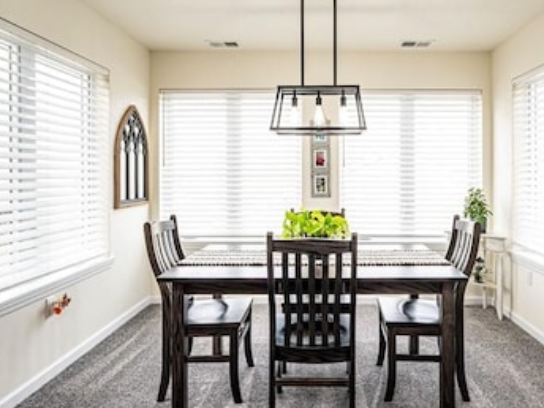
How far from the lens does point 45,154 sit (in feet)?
11.0

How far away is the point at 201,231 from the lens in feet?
16.8

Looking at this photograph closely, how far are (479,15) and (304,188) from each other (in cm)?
233

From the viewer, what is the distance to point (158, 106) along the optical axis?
16.6 ft

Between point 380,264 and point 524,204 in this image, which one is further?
point 524,204

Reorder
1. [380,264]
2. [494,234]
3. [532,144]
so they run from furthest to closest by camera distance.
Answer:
[494,234] > [532,144] > [380,264]

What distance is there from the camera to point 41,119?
10.8 feet

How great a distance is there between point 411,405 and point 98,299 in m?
2.51

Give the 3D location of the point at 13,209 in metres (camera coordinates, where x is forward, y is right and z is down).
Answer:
(3.06, -1.52, 0.02)

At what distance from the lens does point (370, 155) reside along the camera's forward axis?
4.94 m

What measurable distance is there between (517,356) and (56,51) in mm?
3889

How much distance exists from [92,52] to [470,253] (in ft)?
10.3

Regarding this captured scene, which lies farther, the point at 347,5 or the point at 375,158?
the point at 375,158

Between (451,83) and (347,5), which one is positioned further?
(451,83)

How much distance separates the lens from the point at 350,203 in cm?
499

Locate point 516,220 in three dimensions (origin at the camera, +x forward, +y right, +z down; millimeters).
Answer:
(4330, 2280, 152)

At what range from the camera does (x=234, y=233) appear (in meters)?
5.11

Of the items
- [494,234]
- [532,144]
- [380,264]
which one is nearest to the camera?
[380,264]

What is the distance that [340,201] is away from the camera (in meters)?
4.98

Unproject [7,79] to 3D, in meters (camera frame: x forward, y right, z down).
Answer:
(2.94, -1.53, -0.73)

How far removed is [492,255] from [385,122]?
169 centimetres

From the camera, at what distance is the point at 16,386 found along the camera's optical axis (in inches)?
120

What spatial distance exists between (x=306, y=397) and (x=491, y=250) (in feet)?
8.05
